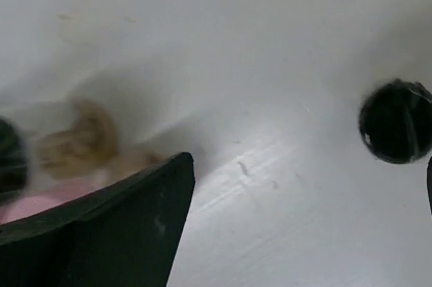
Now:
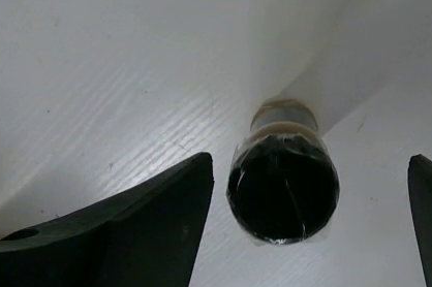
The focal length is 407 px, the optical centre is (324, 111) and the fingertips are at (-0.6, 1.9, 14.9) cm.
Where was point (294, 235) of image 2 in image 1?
[403, 156]
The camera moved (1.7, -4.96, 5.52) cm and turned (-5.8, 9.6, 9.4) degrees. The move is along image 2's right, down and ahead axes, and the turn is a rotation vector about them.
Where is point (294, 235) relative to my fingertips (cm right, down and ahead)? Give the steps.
Same point in image 1: (403, 156)
Lens distortion: small
With the camera's turn undone = (403, 156) rotated by (5.8, -9.6, -9.4) degrees = (337, 107)
Disparity in y = 107 − 235 = -128 px
Pixels from centre = 107 − 111 = -4 px
Depth = (focal length × move down − pixels from centre × move ahead) ÷ disparity = (407 × (-4.96) − (-4) × 5.52) ÷ (-128) = (-2018.72 − (-22.08)) ÷ (-128) = -1996.64 ÷ (-128) = 15.6 cm
Right of the camera = (x − centre x) × depth ÷ focal length = (294 − 324) × 15.6 ÷ 407 = -1.1 cm
Down from the camera = (y − centre y) × depth ÷ focal length = (235 − 111) × 15.6 ÷ 407 = 4.8 cm
From the fingertips = (right, down, depth) − fingertips = (-1.1, 4.8, 15.6) − (-0.6, 1.9, 14.9) = (-0.5, 2.9, 0.7) cm
Between the fingers? no
